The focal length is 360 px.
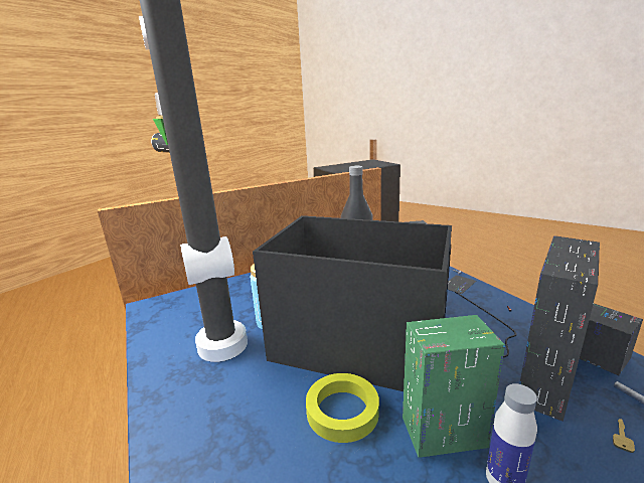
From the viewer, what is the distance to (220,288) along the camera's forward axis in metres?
0.641

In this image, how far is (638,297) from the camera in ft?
6.810

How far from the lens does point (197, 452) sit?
49.5cm

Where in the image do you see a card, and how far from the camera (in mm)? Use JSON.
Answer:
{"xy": [460, 284], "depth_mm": 897}

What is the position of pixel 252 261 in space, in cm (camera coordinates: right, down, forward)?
(-21.1, 5.9, 108.5)

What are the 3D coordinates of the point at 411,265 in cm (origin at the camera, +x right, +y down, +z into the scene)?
(17.5, 4.6, 70.4)

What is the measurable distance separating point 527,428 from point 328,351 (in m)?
0.303

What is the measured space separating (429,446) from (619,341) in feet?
1.208

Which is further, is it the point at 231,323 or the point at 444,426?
the point at 231,323

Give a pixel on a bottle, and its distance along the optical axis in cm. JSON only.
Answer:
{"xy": [512, 437], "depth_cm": 39.1}

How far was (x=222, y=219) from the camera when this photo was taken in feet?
3.299

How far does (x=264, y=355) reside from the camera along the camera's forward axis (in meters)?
0.679

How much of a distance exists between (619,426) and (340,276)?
0.436 meters

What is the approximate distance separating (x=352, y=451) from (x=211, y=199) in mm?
436

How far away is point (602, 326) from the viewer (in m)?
0.587

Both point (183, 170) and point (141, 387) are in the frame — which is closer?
point (183, 170)

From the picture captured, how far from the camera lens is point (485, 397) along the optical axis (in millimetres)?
446

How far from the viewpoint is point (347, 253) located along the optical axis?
74.4 centimetres

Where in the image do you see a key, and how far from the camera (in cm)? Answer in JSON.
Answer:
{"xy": [622, 440], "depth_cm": 47.7}

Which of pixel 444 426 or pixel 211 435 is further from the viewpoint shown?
pixel 211 435
